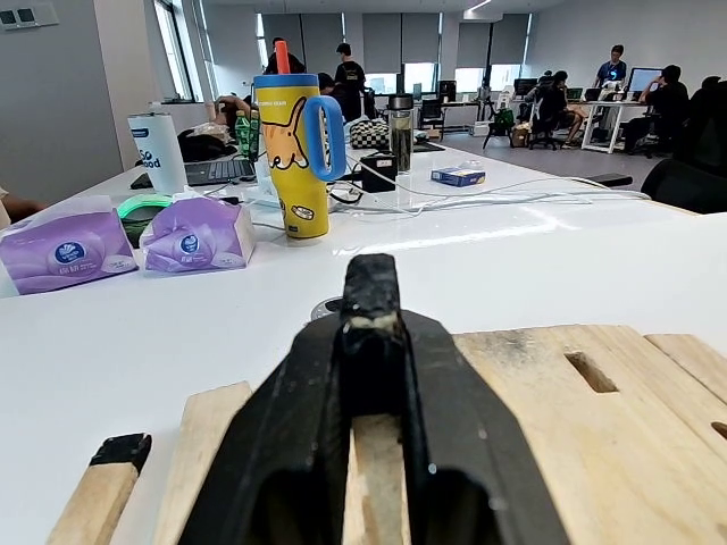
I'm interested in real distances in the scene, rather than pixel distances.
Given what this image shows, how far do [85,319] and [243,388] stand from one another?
21.3 cm

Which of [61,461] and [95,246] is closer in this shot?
[61,461]

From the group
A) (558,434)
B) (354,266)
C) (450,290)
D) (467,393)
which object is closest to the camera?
(467,393)

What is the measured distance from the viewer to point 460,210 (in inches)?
20.19

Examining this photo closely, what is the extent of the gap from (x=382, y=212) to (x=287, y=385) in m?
0.48

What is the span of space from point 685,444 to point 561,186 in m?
0.55

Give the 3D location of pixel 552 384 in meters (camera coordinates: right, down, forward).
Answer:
(0.094, 0.045, 0.178)

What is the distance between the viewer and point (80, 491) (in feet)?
0.51

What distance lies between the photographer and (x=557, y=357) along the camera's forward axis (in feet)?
0.64

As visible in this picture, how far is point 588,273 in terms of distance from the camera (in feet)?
1.09

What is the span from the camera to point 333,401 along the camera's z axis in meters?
0.06

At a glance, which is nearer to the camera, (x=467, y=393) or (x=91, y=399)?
(x=467, y=393)

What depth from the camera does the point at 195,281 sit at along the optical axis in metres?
0.35

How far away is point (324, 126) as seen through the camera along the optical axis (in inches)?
15.86

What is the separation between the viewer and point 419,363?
2.62 inches

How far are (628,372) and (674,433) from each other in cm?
3.9

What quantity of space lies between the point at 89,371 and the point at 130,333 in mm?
45

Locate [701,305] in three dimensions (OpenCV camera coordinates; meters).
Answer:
(0.270, 0.008, 0.279)

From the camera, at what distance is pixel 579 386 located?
0.576 ft

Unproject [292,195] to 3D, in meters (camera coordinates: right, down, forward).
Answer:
(-0.098, -0.126, 0.429)

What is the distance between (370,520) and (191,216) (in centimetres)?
35.9

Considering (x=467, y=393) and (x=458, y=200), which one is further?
(x=458, y=200)

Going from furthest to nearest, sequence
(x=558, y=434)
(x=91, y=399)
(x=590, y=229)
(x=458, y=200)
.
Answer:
(x=458, y=200) > (x=590, y=229) > (x=91, y=399) > (x=558, y=434)
